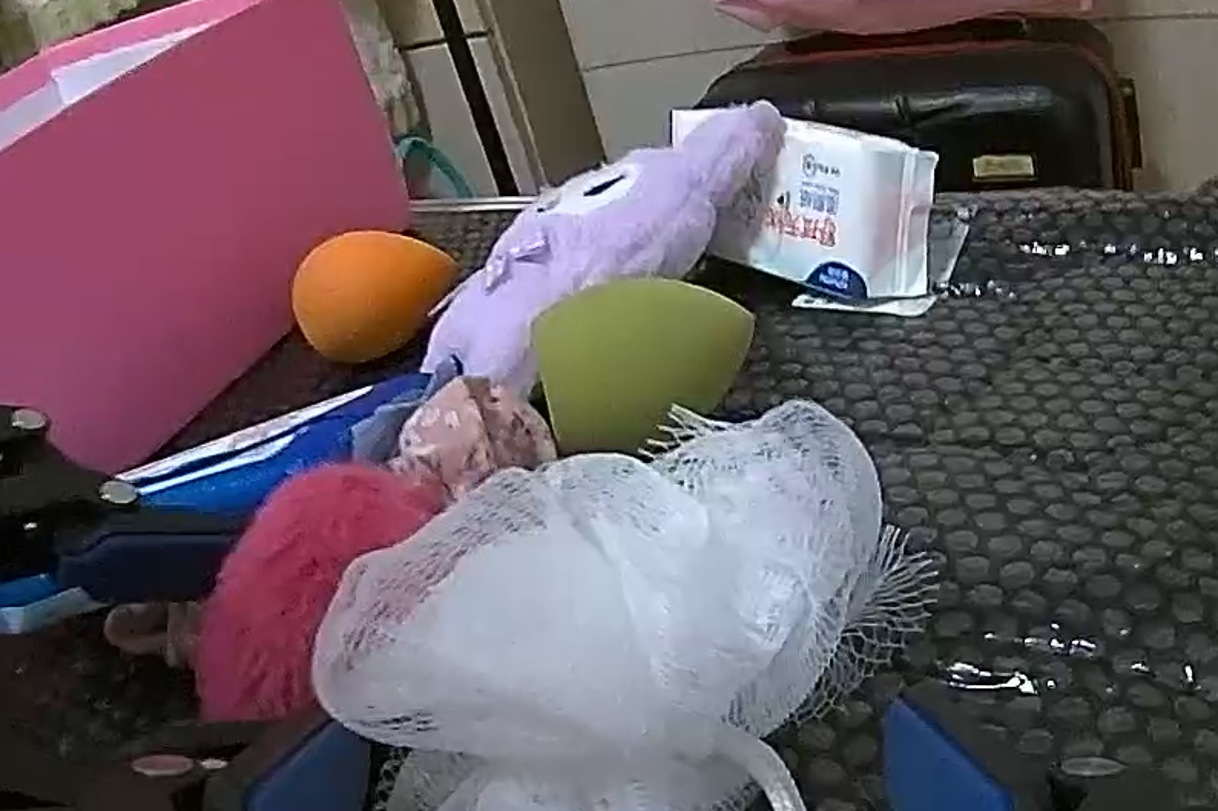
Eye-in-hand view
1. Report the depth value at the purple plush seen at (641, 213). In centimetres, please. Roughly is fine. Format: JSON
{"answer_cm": 30}
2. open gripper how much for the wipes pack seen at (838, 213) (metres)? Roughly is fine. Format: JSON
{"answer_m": 0.05}
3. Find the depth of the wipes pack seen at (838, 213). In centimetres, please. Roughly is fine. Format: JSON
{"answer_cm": 29}
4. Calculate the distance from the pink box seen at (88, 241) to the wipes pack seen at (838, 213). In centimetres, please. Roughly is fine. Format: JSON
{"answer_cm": 22}
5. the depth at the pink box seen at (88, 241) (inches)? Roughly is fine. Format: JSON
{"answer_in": 12}
